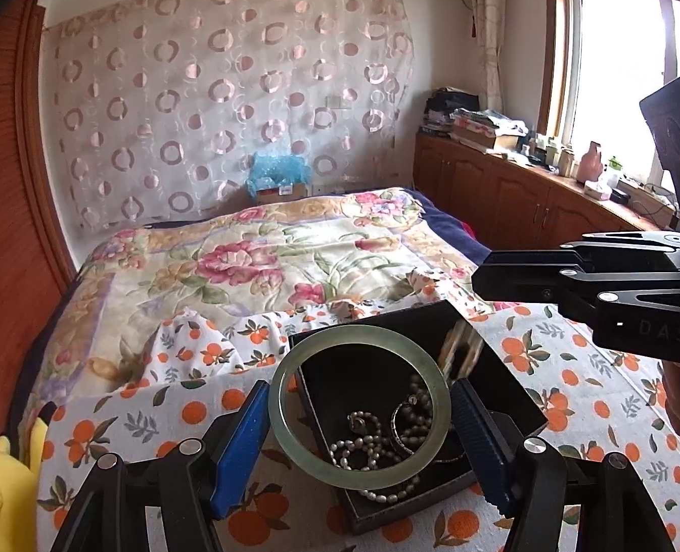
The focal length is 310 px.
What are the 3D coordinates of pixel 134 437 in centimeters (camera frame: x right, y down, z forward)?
(-16.7, 12.2, 18.2)

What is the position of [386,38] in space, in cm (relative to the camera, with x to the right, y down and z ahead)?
(25.7, -154.0, 154.9)

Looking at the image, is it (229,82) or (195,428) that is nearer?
(195,428)

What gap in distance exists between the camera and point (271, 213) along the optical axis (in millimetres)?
1219

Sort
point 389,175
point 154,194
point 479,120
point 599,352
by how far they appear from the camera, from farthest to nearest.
point 389,175 → point 154,194 → point 479,120 → point 599,352

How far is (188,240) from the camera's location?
1076 millimetres

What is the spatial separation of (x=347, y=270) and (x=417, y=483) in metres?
0.743

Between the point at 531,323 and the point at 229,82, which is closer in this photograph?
the point at 531,323

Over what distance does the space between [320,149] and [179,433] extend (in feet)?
6.294

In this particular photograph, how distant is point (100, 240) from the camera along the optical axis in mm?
1591

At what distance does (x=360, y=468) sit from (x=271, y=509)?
65mm

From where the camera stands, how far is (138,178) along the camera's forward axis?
5.029 feet

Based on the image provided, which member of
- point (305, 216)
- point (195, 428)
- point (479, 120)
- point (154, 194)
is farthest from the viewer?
point (154, 194)

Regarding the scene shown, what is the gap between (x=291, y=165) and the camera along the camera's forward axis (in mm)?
1822

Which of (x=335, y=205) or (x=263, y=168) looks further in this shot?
(x=263, y=168)

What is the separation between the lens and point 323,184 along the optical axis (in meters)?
1.982

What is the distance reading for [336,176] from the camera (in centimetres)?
197.9

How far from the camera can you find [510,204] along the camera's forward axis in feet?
4.577

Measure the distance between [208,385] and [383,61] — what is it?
2.067 meters

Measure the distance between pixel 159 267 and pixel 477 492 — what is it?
1.071 meters

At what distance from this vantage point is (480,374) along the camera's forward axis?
198mm

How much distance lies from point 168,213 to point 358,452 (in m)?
1.961

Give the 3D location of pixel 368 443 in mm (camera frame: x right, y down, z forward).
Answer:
(17, 111, 184)
